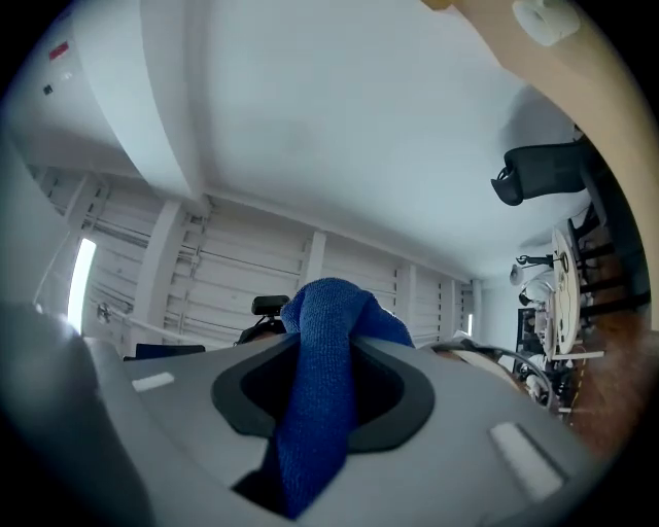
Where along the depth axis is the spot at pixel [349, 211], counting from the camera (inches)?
about 59.1 inches

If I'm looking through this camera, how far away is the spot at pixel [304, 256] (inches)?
about 76.9 inches

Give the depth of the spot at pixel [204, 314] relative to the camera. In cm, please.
about 140.3 centimeters

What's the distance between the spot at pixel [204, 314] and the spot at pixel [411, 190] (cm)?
about 235.4 centimeters

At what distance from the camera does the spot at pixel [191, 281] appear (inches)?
about 54.7 inches

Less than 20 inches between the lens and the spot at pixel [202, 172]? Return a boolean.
false

